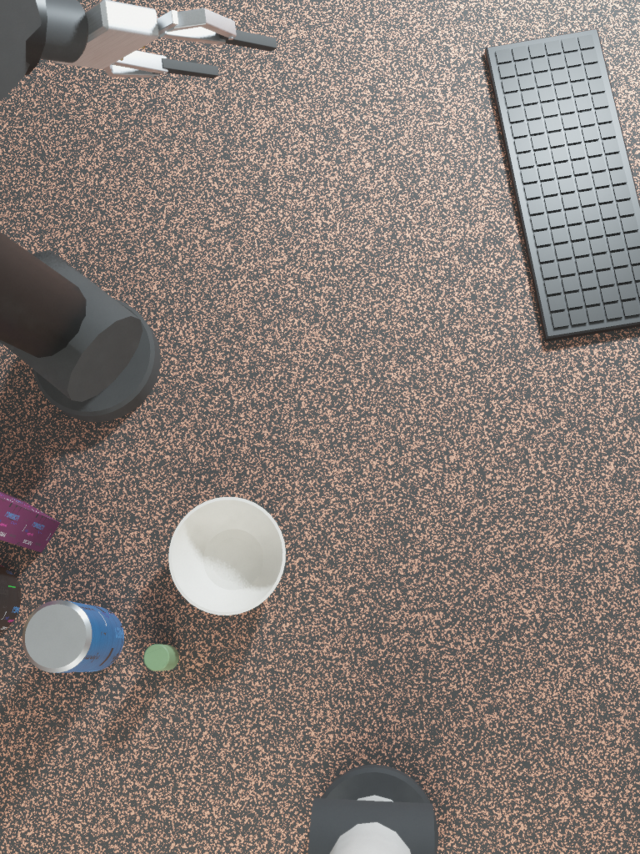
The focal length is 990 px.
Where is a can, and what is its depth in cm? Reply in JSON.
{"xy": [72, 637], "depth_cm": 91.3}
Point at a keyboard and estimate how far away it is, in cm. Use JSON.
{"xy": [570, 182], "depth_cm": 109.3}
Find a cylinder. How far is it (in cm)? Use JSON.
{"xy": [161, 657], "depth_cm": 97.6}
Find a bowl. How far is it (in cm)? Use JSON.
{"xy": [227, 555], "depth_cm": 103.8}
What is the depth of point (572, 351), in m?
1.066
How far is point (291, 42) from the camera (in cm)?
117.8
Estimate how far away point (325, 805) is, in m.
0.817
